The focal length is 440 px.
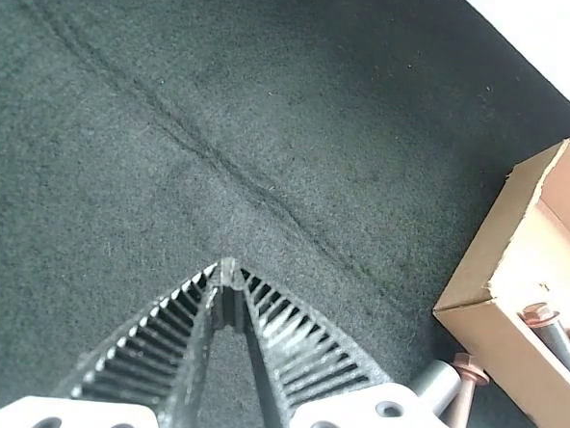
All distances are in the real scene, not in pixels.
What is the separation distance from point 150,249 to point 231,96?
102mm

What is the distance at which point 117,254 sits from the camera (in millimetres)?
179

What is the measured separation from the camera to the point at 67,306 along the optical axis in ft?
0.534

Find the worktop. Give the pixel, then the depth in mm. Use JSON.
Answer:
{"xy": [116, 162], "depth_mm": 196}

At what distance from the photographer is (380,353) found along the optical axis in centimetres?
21.4

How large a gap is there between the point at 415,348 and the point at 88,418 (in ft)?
0.608

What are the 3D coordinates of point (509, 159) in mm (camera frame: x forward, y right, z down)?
(339, 170, -41)

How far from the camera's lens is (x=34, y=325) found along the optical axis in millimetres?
155

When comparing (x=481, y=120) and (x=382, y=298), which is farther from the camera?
(x=481, y=120)

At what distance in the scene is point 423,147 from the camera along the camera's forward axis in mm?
299

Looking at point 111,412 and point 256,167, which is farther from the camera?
point 256,167

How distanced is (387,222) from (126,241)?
0.146 m

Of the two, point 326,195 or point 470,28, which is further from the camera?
point 470,28

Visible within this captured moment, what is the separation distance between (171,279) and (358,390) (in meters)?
0.120

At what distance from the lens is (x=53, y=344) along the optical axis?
0.155m

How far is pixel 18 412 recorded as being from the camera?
70mm

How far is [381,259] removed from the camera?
24.1 centimetres

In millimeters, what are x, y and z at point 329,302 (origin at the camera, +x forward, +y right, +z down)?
(214, 22, 43)
